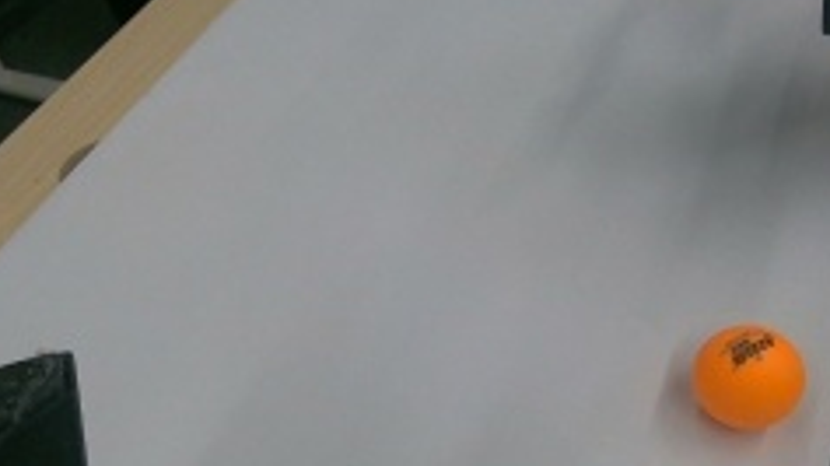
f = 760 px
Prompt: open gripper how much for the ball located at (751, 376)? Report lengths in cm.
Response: 4.0 cm

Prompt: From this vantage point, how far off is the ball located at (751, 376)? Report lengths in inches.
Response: 10.9 in

